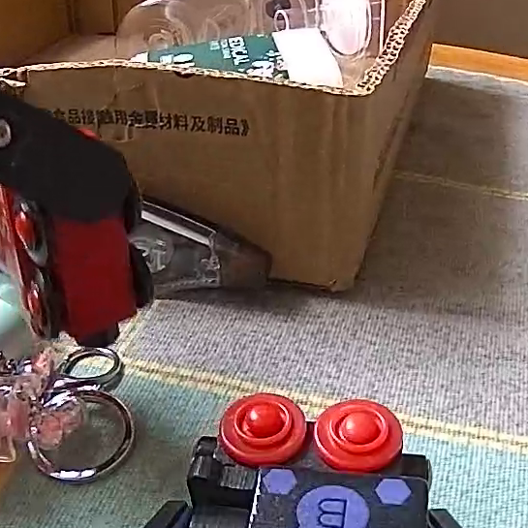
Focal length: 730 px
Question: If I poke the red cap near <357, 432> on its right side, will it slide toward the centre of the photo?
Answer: yes

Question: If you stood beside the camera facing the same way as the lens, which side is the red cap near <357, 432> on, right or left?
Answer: right

